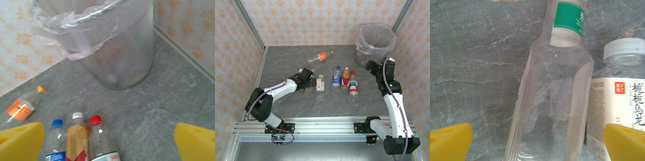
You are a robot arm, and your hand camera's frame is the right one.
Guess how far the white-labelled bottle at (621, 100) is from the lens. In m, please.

0.12 meters

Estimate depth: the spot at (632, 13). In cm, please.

18 centimeters

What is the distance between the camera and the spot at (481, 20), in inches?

6 inches

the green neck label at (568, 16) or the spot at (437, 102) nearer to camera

The green neck label at (568, 16)

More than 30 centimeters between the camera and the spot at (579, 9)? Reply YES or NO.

NO

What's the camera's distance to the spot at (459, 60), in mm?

151 millimeters

